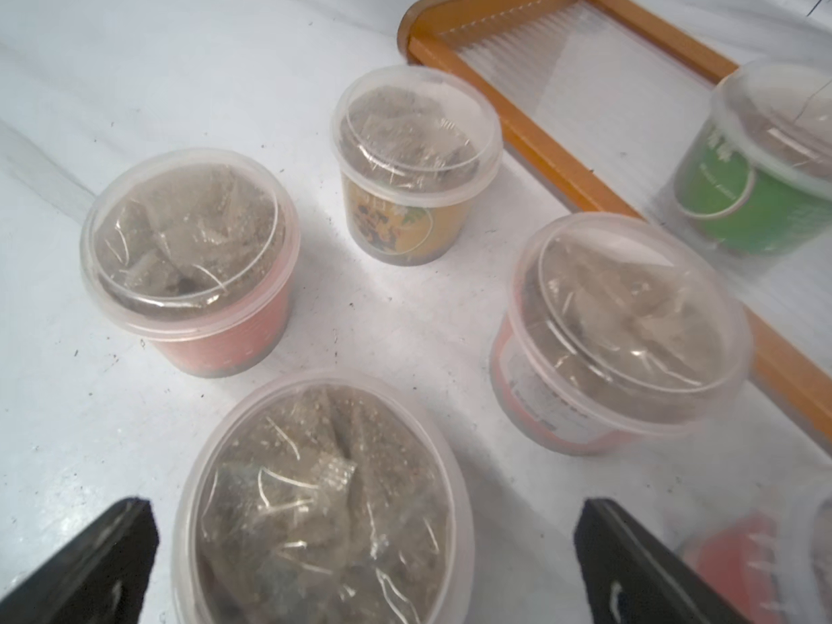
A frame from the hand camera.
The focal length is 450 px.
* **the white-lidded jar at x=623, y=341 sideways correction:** 9 centimeters right
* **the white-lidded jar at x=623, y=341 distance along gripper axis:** 6 centimeters
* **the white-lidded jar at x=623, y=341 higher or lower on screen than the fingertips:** higher
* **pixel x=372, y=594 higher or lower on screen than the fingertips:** lower
